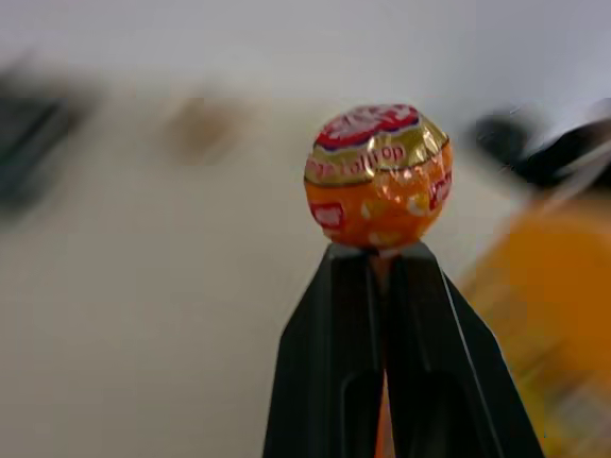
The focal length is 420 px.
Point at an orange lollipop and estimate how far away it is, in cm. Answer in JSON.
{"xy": [377, 174], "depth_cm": 7.4}
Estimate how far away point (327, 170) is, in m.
0.077
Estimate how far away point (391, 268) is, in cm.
7.8
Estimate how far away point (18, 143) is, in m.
0.319
